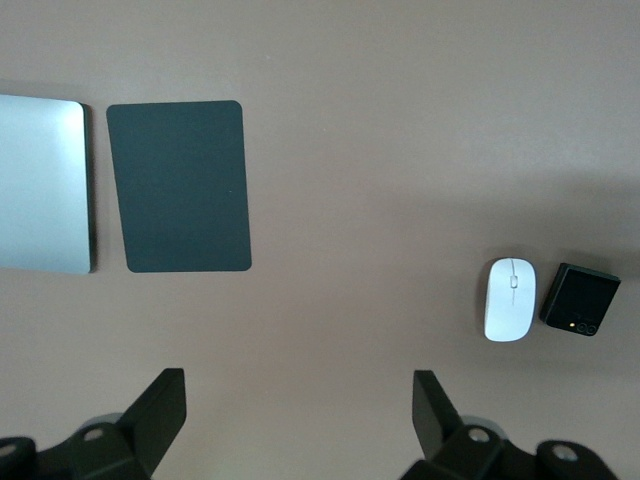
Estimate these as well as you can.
<question>What's the camera depth reading for the mouse at pixel x=510, y=298? Report lengths in inches. Answer in JSON.</question>
<answer>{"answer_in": 18.8}</answer>
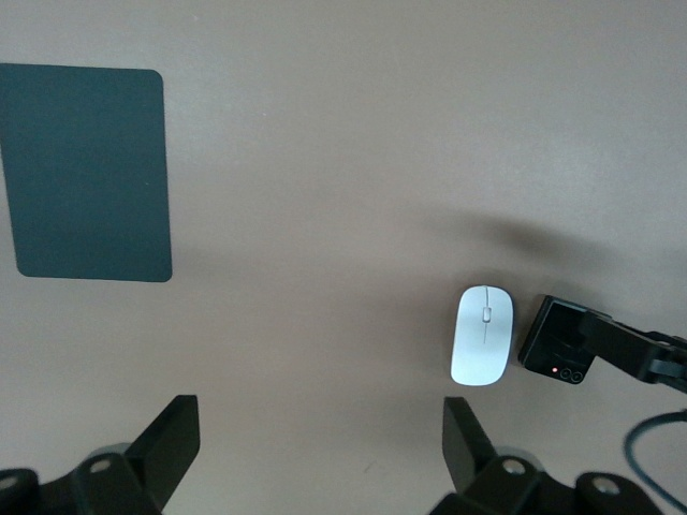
<question>What's the camera depth reading for the phone at pixel x=556, y=343? Report lengths in inches. Answer in JSON.</question>
<answer>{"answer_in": 17.1}</answer>
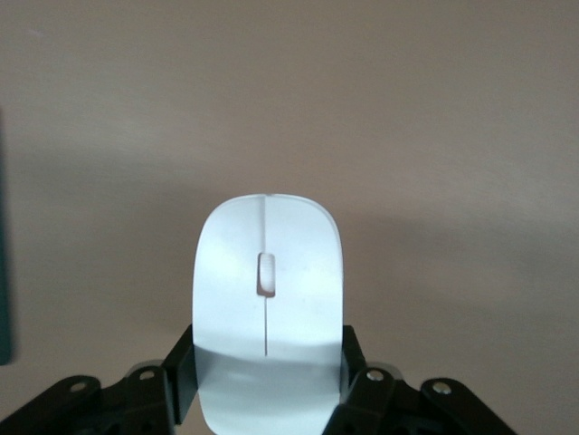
<question>What's the camera depth reading for the mouse at pixel x=269, y=304? Report lengths in inches. Answer in JSON.</question>
<answer>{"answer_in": 5.0}</answer>
